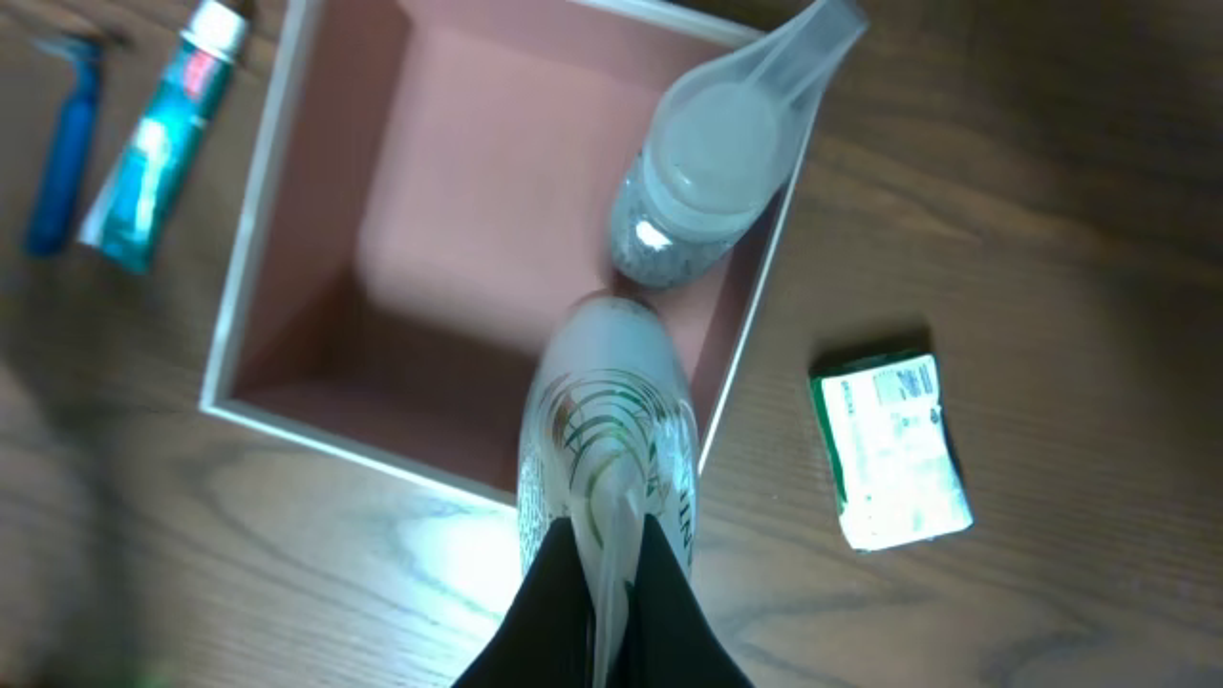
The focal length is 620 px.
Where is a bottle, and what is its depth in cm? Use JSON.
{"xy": [708, 174], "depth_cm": 14.4}
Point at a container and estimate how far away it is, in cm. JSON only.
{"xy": [461, 107], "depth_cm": 31.0}
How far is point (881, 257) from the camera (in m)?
0.304
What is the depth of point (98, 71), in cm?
32.0
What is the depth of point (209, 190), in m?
0.322
